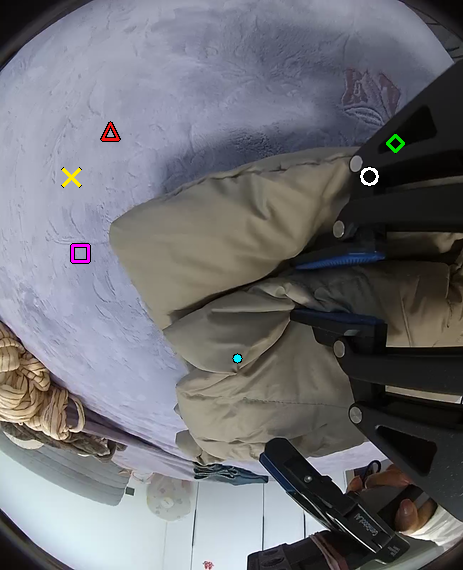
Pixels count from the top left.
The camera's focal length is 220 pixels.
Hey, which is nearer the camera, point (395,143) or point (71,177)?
point (395,143)
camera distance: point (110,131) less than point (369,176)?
No.
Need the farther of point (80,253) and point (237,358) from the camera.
point (80,253)
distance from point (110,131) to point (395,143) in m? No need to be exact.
0.17
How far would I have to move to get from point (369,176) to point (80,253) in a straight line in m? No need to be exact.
0.23
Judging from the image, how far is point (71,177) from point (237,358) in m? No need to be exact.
0.19
